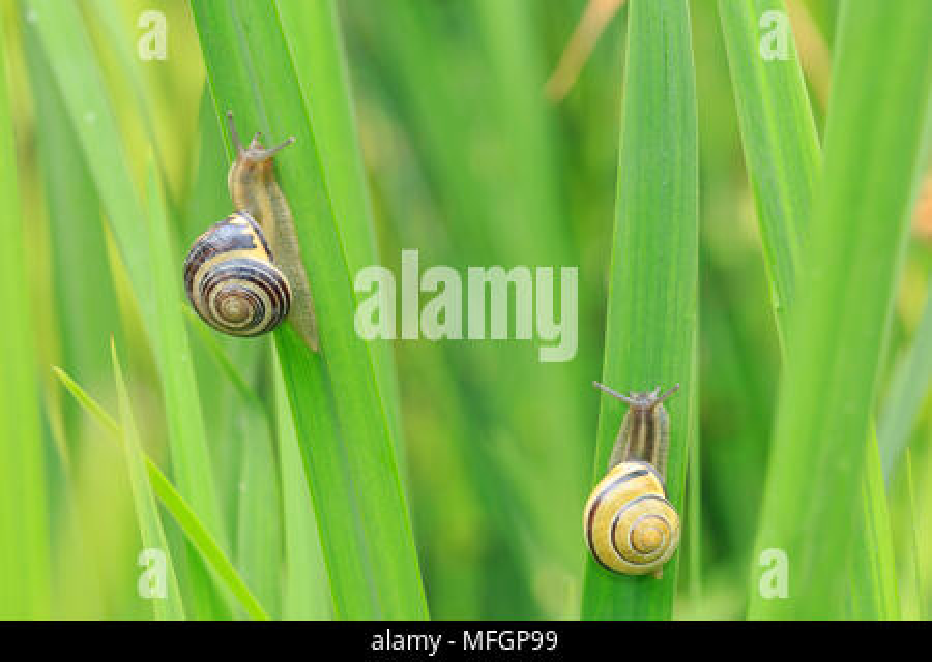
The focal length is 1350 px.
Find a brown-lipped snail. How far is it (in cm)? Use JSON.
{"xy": [251, 255], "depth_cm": 25.7}
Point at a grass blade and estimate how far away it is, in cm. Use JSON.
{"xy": [146, 503], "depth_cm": 25.1}
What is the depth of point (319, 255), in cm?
23.7
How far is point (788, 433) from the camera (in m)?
0.214
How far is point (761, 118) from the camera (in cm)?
24.7
